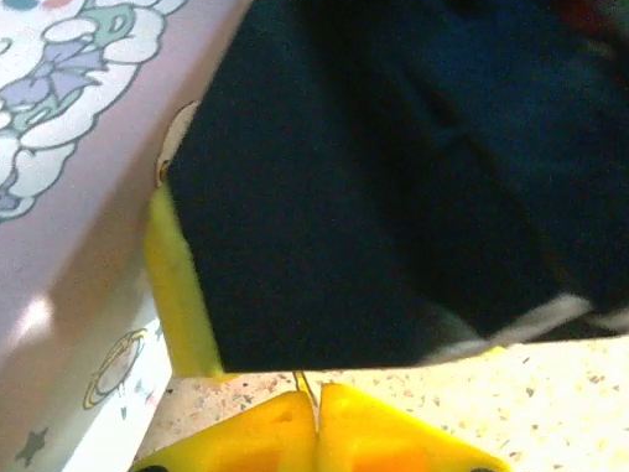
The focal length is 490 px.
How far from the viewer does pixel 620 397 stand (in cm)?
15.9

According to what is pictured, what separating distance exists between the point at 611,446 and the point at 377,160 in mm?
140

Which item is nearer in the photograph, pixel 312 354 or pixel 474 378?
pixel 312 354

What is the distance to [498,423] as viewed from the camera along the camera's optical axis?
5.91 inches

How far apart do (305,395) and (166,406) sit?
75 mm

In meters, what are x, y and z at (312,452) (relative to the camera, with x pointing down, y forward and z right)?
(0.030, 0.067, 0.000)

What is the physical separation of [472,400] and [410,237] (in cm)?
11.1

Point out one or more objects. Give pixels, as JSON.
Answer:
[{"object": "key", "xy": [305, 384]}]

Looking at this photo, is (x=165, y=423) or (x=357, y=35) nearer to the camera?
(x=357, y=35)

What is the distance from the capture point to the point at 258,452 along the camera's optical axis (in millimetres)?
71

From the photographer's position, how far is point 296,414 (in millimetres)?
79

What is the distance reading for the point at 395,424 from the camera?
0.247 feet

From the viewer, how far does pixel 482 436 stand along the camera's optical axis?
0.15 meters

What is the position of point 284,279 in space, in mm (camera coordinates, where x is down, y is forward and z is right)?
(7, 74, -5)

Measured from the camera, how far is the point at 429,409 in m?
0.15

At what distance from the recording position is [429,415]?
150 mm

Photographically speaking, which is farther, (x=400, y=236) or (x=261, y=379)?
(x=261, y=379)
